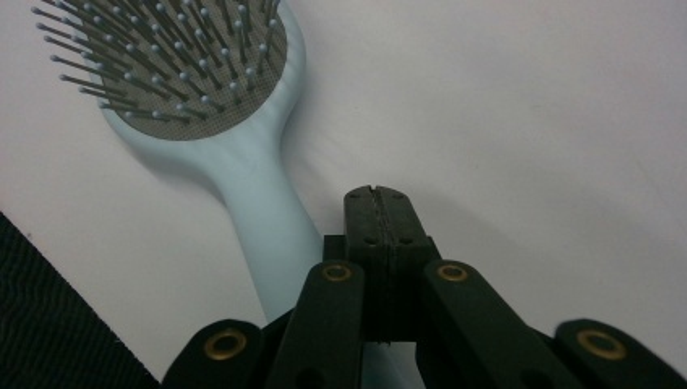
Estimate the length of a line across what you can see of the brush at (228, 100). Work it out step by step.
True span ≈ 5.9 cm
Opposite edges: (158, 160), (302, 37)
Span in the image = √((302 − 158)² + (160 − 37)²) = 189 px
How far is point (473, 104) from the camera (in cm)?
14.5
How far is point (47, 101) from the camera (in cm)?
13.9
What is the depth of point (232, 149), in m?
0.100
